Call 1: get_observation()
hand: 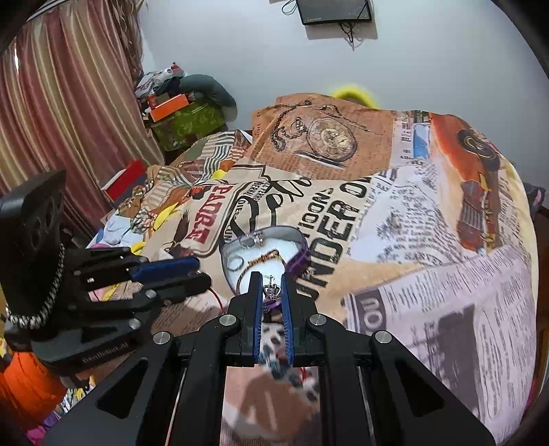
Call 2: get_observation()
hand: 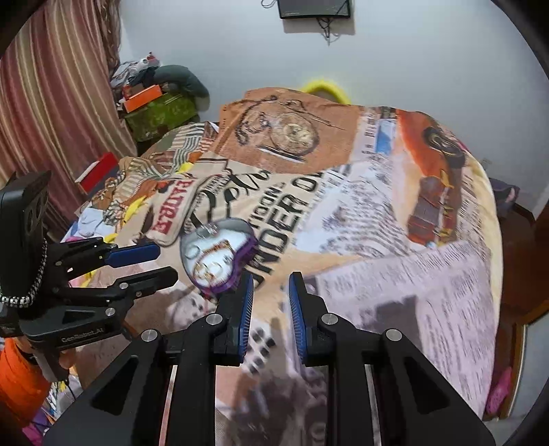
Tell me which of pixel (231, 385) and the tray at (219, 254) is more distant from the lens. The tray at (219, 254).
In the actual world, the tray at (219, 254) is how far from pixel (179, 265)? About 2.9 inches.
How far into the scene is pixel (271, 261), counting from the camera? About 10.3 inches.
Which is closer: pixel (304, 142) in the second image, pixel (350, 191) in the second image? Pixel (350, 191) in the second image.
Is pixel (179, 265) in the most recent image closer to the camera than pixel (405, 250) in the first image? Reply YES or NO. NO.
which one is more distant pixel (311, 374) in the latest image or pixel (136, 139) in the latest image Pixel (136, 139) in the latest image.
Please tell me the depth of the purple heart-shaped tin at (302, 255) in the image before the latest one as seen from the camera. About 8.7 inches.
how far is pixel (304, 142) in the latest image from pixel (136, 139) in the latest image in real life About 64.0 inches.
